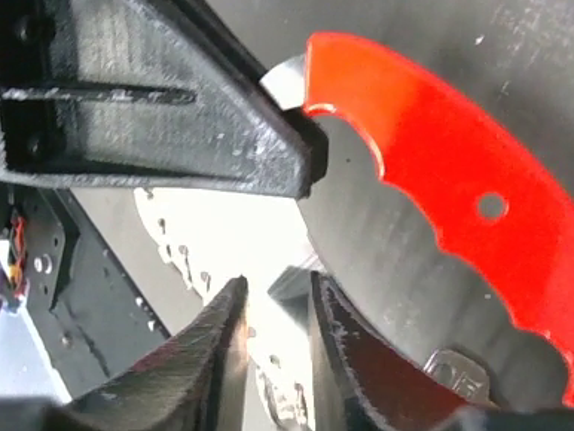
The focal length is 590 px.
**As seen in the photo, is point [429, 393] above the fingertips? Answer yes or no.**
no

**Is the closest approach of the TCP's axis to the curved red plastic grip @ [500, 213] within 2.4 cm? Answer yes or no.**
no

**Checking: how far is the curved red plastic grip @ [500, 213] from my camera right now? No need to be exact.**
13 cm

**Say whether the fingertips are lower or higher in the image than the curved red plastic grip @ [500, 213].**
lower

